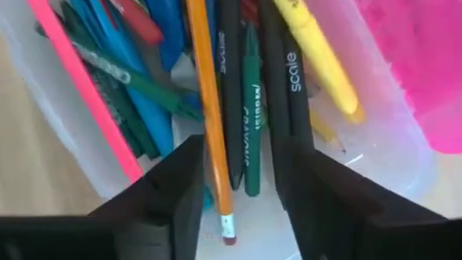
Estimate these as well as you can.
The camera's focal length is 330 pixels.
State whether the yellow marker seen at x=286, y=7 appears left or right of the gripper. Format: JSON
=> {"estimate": "right"}
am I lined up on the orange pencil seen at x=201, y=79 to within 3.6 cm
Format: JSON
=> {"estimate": true}
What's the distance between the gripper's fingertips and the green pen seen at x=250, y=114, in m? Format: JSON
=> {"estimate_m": 0.046}
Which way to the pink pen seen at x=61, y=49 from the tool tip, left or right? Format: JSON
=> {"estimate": "left"}
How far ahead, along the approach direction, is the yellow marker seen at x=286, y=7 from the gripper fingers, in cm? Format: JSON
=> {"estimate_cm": 4.4}
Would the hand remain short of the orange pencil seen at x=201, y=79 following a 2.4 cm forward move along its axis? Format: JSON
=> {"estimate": true}
